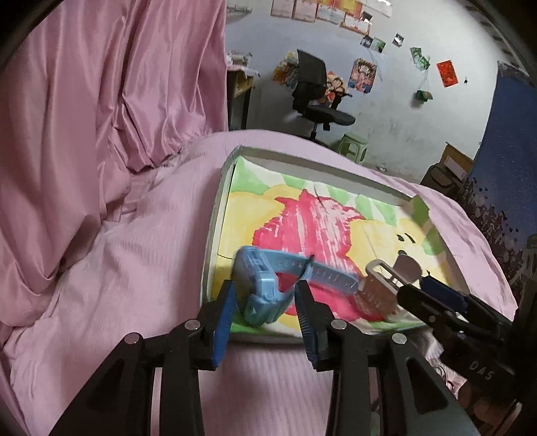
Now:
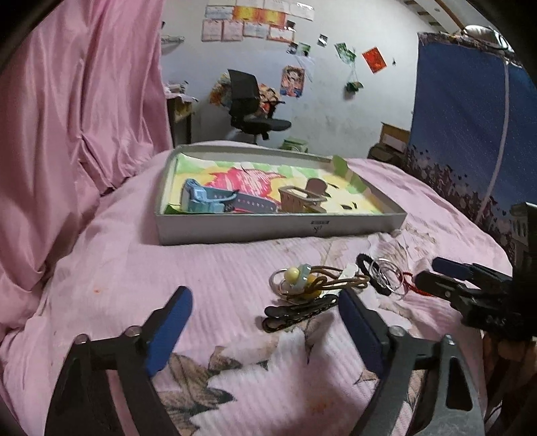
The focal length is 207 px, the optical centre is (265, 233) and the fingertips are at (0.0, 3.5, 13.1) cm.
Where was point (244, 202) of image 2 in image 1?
[321, 275]
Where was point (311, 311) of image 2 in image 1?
out of view
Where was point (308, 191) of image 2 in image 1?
[398, 274]
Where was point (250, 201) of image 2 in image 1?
[328, 275]
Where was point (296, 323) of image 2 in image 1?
out of view
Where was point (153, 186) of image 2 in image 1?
[196, 213]
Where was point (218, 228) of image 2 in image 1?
[290, 344]
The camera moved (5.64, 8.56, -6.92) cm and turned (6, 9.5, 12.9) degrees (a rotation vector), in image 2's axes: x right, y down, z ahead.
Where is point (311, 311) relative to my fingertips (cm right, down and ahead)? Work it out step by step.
Same point in image 1: out of view, so can't triangulate
Depth ≈ 12.2 cm
Right of the camera ≈ 2.9 cm
Down from the camera ≈ 4.9 cm
Offset = (right, down, depth) - fingertips = (2.9, 4.9, 12.2) - (0.0, 3.5, 13.1) = (2.9, 1.4, -0.9) cm
Between the fingers? maybe
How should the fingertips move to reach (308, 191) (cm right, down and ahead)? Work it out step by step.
Same point in image 1: (398, 274)
Lens distortion: noticeable, but triangulation still works here
With the camera's turn undone = (398, 274) rotated by (-6, -9.5, -12.9) degrees = (363, 267)
Disparity in y = 267 - 191 = 76 px
Pixels from centre = 267 - 233 = 34 px
Depth = (focal length × move down - pixels from centre × move ahead) / disparity = (207 × 8.56 - 34 × (-6.92)) / 76 = (1771.92 - (-235.28)) / 76 = 2007.2 / 76 = 26.4 cm
Right of the camera ≈ 5.6 cm
Down from the camera ≈ -5.5 cm
Offset = (right, down, depth) - fingertips = (5.6, -5.5, 26.4) - (0.0, 3.5, 13.1) = (5.6, -9.0, 13.3) cm
Between the fingers? no
